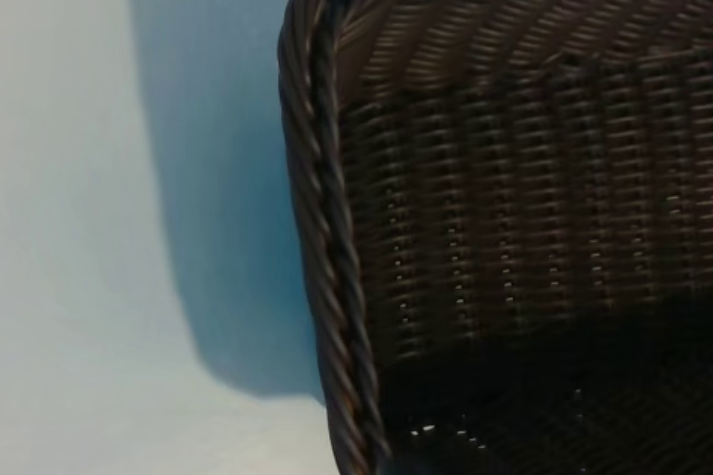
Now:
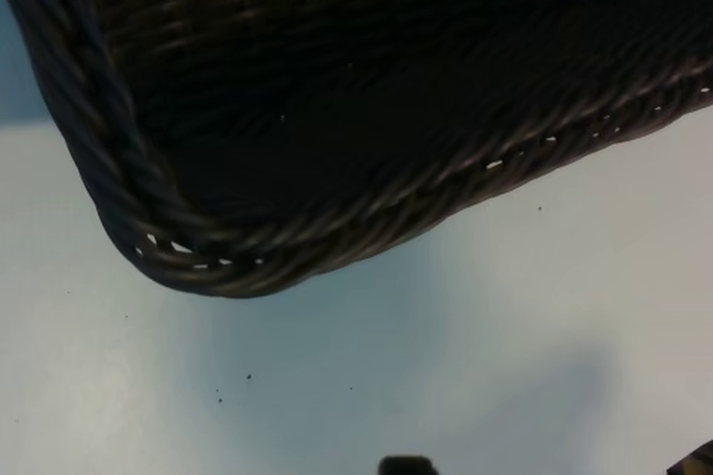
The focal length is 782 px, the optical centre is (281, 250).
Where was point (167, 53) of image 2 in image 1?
[405, 360]
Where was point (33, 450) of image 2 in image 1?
out of view
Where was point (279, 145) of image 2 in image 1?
[482, 448]
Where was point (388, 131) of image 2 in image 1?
[575, 461]
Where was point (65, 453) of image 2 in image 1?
out of view
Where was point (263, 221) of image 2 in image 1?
out of view
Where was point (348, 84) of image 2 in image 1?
[543, 394]
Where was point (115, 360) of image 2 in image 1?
out of view
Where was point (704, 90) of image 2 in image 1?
out of view
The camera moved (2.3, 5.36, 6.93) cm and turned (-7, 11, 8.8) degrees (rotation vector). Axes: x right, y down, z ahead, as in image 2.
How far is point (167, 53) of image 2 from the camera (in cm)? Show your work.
Same point in image 1: (405, 360)
Lens distortion: small
Corrected for the turn = (405, 360) rotated by (7, -11, -8.8) degrees = (262, 255)
Disparity in y = 255 − 53 = 202 px
Pixels from centre = 255 − 250 = 5 px
Depth = (focal length × move down − pixels from centre × move ahead) / disparity = (782 × 5.36 − 5 × 6.93) / 202 = (4191.52 − 34.65) / 202 = 4156.87 / 202 = 20.6 cm
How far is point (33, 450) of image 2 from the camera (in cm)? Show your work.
Same point in image 1: out of view, so can't triangulate
Depth ≈ 21.8 cm
